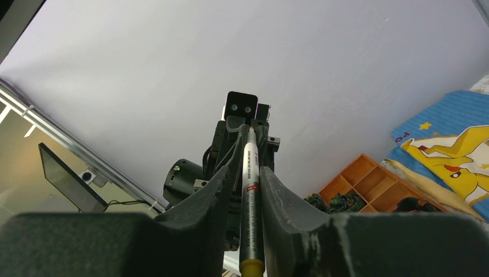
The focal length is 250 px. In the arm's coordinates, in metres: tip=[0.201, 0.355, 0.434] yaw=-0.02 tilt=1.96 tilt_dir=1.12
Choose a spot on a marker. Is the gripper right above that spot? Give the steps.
Marker: pixel (252, 254)
Going straight down, the gripper lands at: (245, 171)
Offset right in the image ≈ -0.004 m
Offset up in the image ≈ -0.059 m
Image right, in the arm's axes = (cos(yaw), sin(yaw)) = (cos(-0.02), sin(-0.02)) = (1.000, -0.020)
Image up, in the arm's axes = (-sin(yaw), cos(yaw)) = (0.020, 1.000)
Move = offset right × image right + offset up × image up = -0.004 × (1.000, -0.020) + (-0.059) × (0.020, 1.000) = (-0.005, -0.059) m
New position = tip + move = (0.201, 0.355) + (-0.005, -0.059) = (0.196, 0.296) m
Distance to move = √((-0.005)² + (-0.059)²) = 0.059 m
Lined up (within 0.02 m)? 0.059 ≥ 0.02, so no
